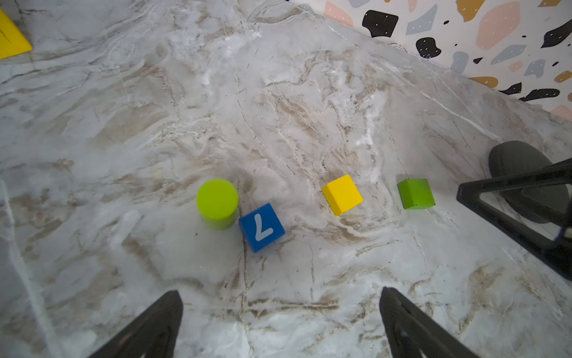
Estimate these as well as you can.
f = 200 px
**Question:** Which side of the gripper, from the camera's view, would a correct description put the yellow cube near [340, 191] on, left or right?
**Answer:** right

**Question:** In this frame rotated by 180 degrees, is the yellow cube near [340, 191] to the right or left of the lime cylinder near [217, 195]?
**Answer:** left

